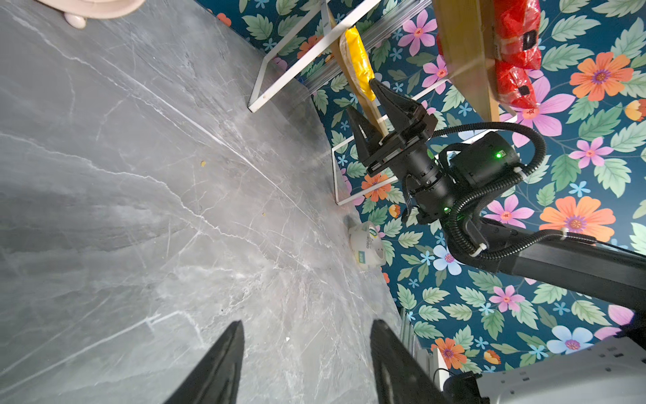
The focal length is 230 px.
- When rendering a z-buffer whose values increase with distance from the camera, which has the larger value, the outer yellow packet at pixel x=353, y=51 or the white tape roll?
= the white tape roll
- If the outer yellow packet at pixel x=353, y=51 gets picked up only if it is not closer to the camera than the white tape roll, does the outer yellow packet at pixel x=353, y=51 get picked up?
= no
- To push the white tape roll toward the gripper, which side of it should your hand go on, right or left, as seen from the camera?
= right
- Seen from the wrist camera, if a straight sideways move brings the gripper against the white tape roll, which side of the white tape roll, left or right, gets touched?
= left
